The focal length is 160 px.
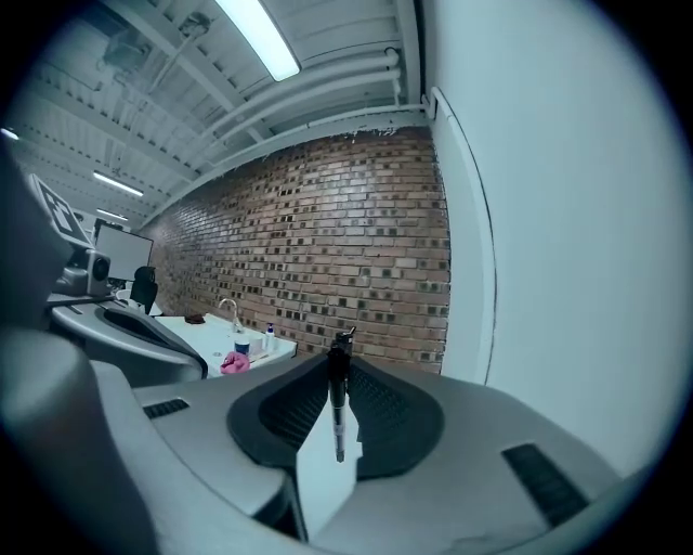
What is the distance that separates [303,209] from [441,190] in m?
0.924

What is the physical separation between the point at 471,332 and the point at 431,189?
841 mm

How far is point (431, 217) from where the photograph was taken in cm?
85.4

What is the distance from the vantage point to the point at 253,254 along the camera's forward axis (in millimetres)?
1187

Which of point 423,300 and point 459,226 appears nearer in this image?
point 459,226

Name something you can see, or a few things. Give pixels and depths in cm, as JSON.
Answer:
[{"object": "thin black pen", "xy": [339, 407], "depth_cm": 11.7}]

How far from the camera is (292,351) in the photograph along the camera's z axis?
924 millimetres

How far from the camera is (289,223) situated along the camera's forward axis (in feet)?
3.693

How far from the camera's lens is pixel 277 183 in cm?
124.1

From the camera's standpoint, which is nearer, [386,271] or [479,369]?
[479,369]

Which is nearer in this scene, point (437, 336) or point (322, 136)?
point (437, 336)

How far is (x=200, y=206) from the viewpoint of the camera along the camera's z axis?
166.1 cm

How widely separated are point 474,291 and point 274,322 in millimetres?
1120

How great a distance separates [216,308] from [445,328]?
175.9 cm

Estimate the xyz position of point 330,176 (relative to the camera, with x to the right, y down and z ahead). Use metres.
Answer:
(-0.096, -0.737, 1.090)

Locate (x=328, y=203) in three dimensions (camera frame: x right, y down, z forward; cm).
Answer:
(-10.4, -50.0, 105.8)

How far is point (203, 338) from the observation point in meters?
0.806

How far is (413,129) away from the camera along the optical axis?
971mm
